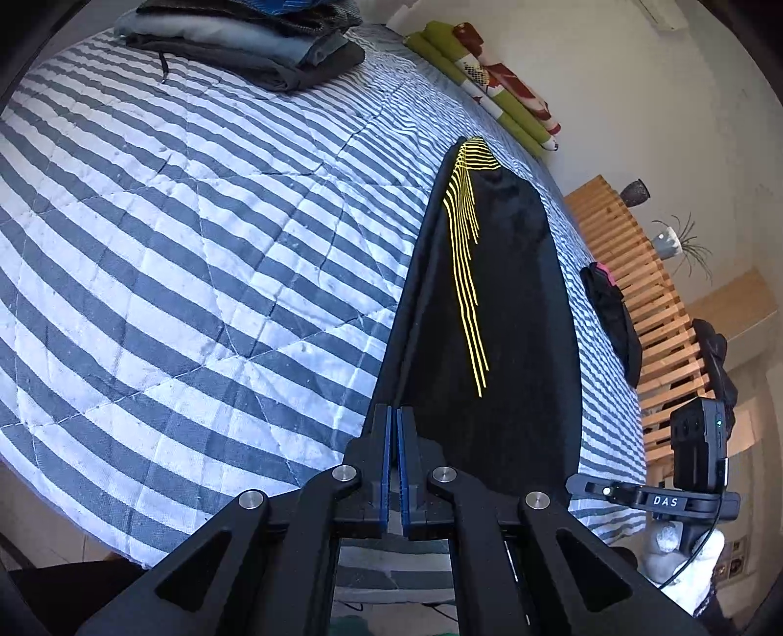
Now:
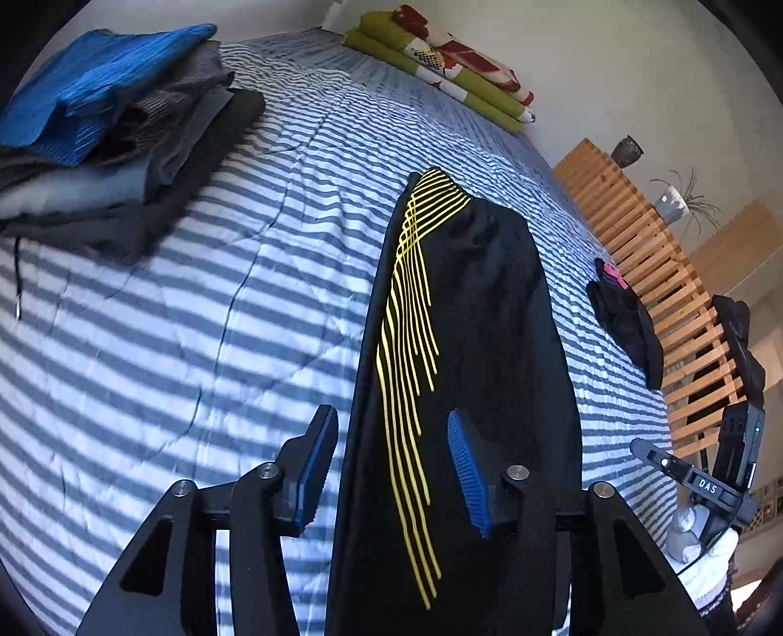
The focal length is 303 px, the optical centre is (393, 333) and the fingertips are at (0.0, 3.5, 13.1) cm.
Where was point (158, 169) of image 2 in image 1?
[315, 52]
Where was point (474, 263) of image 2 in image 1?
[501, 203]
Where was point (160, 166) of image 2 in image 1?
[316, 51]
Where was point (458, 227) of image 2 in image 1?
[490, 178]
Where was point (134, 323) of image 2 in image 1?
[280, 115]
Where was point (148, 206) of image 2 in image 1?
[297, 69]
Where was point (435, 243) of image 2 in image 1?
[476, 178]
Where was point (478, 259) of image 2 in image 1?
[503, 201]
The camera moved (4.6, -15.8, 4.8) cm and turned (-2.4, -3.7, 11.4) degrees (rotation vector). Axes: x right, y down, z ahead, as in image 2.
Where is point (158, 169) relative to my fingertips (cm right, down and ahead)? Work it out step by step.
Match in image 1: (315, 52)
Lens distortion: too large to triangulate
Estimated depth: about 14.5 cm
Right of the camera: about -17.1 cm
Down from the camera: about -12.0 cm
Offset = (right, down, depth) - fingertips = (-17.1, -12.0, 14.5) - (0.0, 3.5, 13.1) = (-17.1, -15.5, 1.4) cm
Between the fingers? no
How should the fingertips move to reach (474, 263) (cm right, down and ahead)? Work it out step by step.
Match in image 1: (501, 203)
Lens distortion: too large to triangulate
Estimated depth: about 31.7 cm
Right of the camera: about 8.9 cm
Down from the camera: about -7.7 cm
Offset = (right, down, depth) - fingertips = (8.9, -7.7, 31.7) - (0.0, 3.5, 13.1) = (8.9, -11.2, 18.6) cm
Between the fingers? no
